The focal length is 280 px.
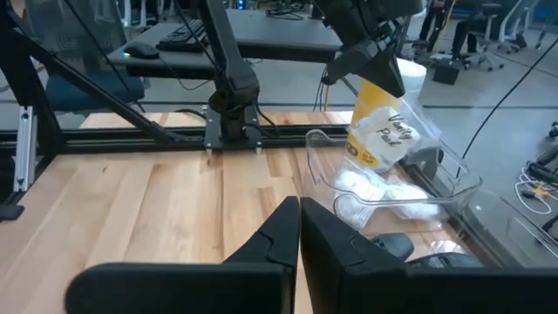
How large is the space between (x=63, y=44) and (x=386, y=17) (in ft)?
7.43

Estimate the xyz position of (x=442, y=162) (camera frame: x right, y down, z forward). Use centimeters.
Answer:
(31.2, 0.7, 52.8)

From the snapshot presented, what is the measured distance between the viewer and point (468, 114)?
2985 mm

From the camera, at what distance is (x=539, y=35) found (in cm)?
451.9

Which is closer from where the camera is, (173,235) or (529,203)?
(173,235)

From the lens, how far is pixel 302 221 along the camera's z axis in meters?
0.09

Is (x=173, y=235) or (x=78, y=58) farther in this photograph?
(x=78, y=58)

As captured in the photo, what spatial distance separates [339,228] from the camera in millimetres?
77

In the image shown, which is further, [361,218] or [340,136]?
[340,136]

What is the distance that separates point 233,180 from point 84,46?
6.428 feet

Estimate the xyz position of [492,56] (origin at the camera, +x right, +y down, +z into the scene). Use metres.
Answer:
(3.512, -1.675, 4.559)

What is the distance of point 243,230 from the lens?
446 millimetres

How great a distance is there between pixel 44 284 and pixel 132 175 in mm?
223

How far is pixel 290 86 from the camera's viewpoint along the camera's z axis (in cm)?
317.6

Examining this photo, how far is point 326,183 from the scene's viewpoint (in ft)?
1.29

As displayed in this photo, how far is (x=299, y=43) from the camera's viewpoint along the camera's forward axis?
2.952 ft

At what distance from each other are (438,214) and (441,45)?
488.4cm

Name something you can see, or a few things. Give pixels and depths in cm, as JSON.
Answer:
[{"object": "white plastic packet", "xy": [382, 130], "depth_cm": 43.3}]
